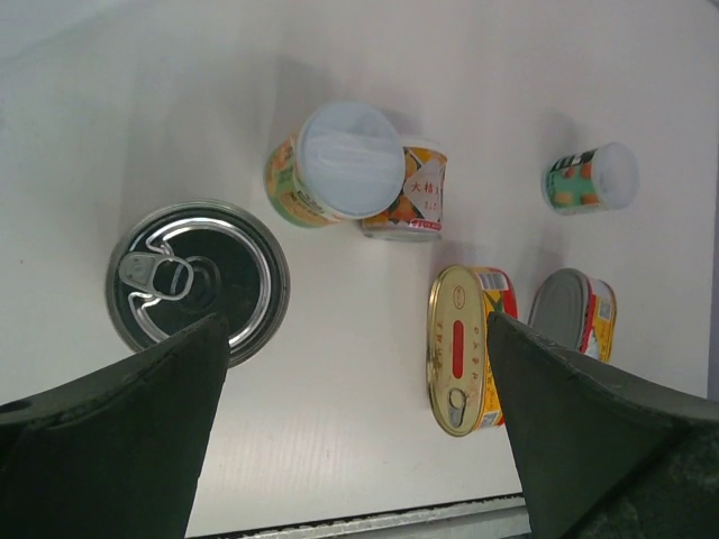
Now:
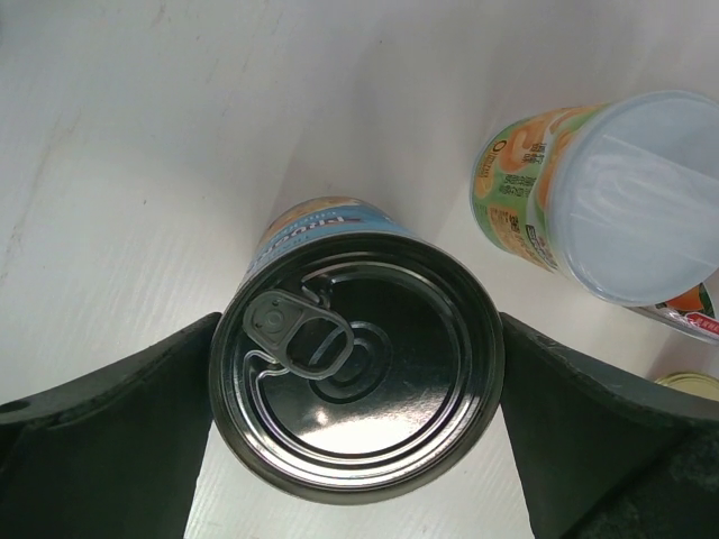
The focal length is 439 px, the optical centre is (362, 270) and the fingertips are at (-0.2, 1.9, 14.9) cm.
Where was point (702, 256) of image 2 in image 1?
[390, 179]
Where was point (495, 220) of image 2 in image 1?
[285, 202]
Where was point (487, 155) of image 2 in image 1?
[267, 168]
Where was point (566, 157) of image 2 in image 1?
[299, 145]
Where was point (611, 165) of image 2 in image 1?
[322, 142]
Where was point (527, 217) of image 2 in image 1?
[296, 187]
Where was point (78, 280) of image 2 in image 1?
out of view
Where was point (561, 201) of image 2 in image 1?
[304, 168]
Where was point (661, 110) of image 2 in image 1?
[338, 110]
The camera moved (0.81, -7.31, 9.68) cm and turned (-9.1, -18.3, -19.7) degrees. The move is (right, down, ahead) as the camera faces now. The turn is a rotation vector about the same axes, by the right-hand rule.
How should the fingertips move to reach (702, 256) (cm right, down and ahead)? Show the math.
Match in image 1: (390, 179)
Lens distortion: small
With the camera's turn undone = (390, 179) rotated by (9.1, 18.3, 19.7) degrees = (589, 136)
Disparity in y = 136 - 256 = -120 px
Pixels from centre = 136 - 270 = -134 px
Depth = (focal length · move down - pixels from centre · move ahead) / disparity = (439 · (-7.31) - (-134) · 9.68) / (-120) = (-3209.09 - (-1297.12)) / (-120) = -1911.97 / (-120) = 15.9 cm
Right of the camera ≈ 12.5 cm
Down from the camera ≈ -0.5 cm
Offset = (right, down, depth) - fingertips = (12.5, -0.5, 15.9) - (-0.2, 1.9, 14.9) = (12.7, -2.4, 1.0) cm
Between the fingers? no
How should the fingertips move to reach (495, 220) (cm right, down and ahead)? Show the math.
Match in image 1: (285, 202)
Lens distortion: small
With the camera's turn undone = (285, 202) rotated by (9.1, 18.3, 19.7) degrees = (465, 130)
Disparity in y = 130 - 220 = -90 px
Pixels from centre = 130 - 270 = -140 px
Depth = (focal length · move down - pixels from centre · move ahead) / disparity = (439 · (-7.31) - (-140) · 9.68) / (-90) = (-3209.09 - (-1355.2)) / (-90) = -1853.89 / (-90) = 20.6 cm
Right of the camera = (x - centre x) · depth / focal length = (495 - 362) · 20.6 / 439 = 6.2 cm
Down from the camera = (y - centre y) · depth / focal length = (220 - 270) · 20.6 / 439 = -2.3 cm
Offset = (right, down, depth) - fingertips = (6.2, -2.3, 20.6) - (-0.2, 1.9, 14.9) = (6.4, -4.2, 5.7) cm
Between the fingers? no
